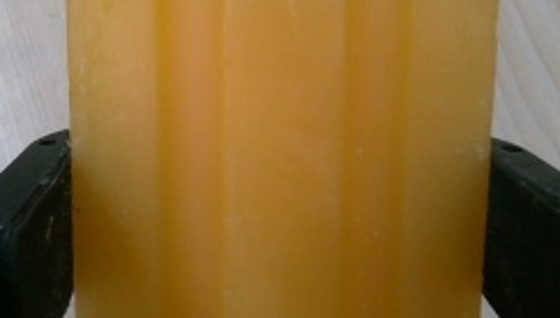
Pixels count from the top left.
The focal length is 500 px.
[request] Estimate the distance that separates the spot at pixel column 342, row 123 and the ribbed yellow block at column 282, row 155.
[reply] 10 mm
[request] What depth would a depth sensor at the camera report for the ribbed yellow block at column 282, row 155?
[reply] 76 mm
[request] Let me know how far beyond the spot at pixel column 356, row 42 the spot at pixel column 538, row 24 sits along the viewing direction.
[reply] 141 mm
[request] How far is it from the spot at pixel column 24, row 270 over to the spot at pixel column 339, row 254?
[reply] 46 mm
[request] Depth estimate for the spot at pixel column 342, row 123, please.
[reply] 77 mm
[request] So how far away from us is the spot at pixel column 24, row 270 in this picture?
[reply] 64 mm
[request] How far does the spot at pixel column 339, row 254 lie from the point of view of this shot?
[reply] 80 mm
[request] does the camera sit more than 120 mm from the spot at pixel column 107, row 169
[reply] no
